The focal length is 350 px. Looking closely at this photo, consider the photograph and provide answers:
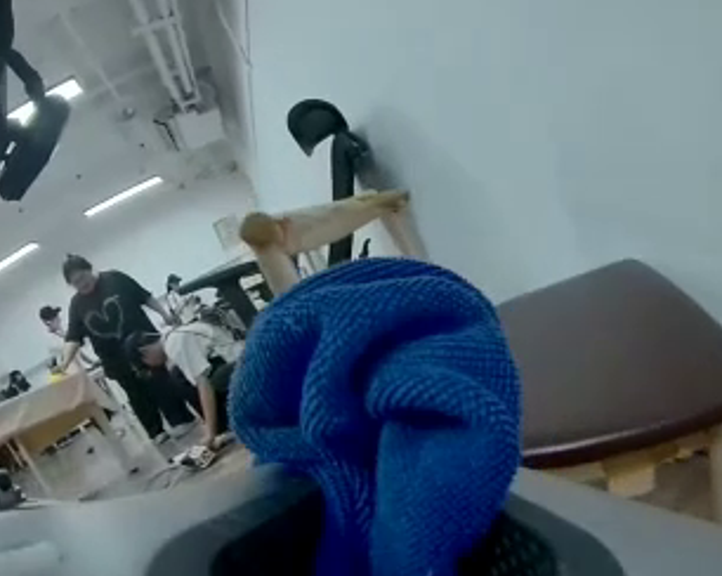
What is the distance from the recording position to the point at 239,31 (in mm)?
2063

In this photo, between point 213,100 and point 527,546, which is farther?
point 213,100

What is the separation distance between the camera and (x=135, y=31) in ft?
6.51

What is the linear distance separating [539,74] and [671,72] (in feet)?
0.73

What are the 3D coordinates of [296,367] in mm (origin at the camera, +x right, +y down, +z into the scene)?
(-15, 19, 83)

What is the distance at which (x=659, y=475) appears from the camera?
207 mm

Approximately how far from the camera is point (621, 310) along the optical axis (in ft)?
1.21

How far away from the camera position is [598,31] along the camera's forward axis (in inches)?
14.19

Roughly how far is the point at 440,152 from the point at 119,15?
11.386 feet

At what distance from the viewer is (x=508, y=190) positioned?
69.8 centimetres

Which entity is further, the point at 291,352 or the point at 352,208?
the point at 352,208

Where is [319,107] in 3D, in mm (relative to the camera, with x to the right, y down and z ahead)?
(-138, -572, 1061)

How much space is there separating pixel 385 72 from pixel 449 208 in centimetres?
42.4

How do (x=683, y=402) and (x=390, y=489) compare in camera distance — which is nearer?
(x=390, y=489)

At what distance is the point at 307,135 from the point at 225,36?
230.5 centimetres

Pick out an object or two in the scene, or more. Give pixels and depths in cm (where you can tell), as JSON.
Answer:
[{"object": "cloth", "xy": [378, 447]}, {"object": "chair seat", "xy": [631, 360], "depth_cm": 28.3}]

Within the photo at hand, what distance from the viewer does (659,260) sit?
1.448 feet

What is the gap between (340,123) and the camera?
1.15 meters
